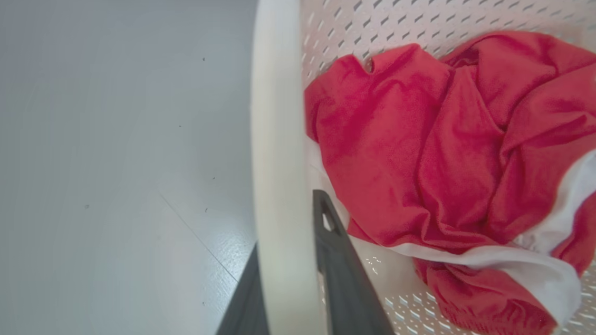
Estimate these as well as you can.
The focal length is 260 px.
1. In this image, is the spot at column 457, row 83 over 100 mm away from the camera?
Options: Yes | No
Yes
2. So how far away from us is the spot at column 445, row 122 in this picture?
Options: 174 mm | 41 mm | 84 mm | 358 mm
174 mm
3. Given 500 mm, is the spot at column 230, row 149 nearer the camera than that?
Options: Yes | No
Yes
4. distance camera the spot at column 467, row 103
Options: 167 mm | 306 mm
167 mm
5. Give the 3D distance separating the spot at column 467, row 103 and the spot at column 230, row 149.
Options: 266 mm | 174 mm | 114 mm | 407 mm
174 mm
